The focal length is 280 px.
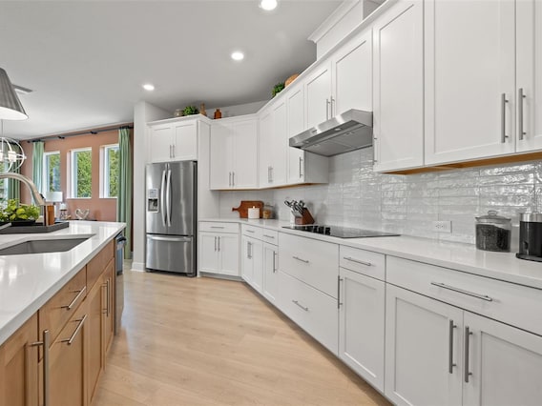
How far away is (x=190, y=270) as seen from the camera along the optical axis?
13.5 feet

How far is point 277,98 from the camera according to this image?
3.47m

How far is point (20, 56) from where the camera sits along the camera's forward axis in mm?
3087

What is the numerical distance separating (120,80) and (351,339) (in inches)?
163

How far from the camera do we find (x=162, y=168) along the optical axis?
14.1ft

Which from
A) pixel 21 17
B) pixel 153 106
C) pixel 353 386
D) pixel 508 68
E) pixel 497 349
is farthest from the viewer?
pixel 153 106

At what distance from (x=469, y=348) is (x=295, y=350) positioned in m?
1.29

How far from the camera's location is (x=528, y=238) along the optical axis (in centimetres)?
124

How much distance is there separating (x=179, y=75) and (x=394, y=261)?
11.5ft

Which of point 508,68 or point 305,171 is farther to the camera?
point 305,171

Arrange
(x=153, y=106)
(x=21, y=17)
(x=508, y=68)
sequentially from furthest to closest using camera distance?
(x=153, y=106) → (x=21, y=17) → (x=508, y=68)

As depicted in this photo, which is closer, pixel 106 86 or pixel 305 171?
pixel 305 171

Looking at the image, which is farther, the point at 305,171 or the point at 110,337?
the point at 305,171

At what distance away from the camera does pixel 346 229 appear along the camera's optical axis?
2617 mm

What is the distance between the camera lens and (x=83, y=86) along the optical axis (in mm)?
3948

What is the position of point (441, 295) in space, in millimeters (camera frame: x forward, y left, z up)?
(1227, -725, -398)

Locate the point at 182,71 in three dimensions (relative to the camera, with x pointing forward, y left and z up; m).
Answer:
(3.54, 1.14, 1.70)

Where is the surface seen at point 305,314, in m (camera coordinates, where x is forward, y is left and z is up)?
(2.29, -0.28, -0.91)

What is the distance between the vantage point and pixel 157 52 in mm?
3109

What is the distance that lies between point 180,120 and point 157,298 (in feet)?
8.78

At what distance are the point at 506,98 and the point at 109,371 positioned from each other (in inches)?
105

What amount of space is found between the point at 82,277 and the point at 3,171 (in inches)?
290

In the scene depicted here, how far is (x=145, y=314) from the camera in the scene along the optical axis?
2695 millimetres
